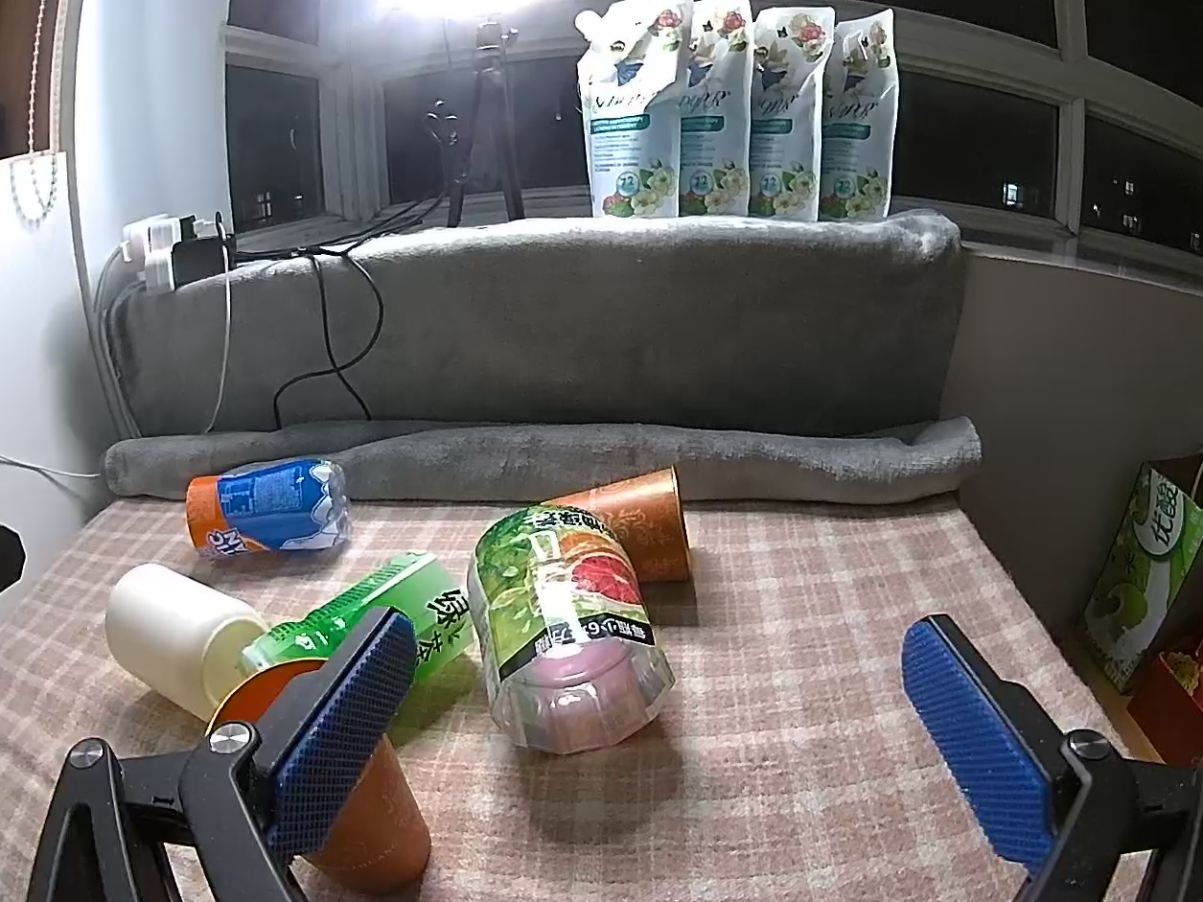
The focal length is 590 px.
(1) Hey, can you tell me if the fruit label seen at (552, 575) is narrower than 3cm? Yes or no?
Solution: no
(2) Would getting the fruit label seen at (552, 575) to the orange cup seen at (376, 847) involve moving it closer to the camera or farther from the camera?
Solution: closer
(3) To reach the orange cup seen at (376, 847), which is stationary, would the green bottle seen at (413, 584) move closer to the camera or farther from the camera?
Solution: closer
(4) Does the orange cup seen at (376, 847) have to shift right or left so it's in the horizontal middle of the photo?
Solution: right
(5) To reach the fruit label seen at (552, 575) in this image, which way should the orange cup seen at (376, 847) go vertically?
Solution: up
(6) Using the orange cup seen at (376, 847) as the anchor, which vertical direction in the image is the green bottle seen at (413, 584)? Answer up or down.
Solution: up
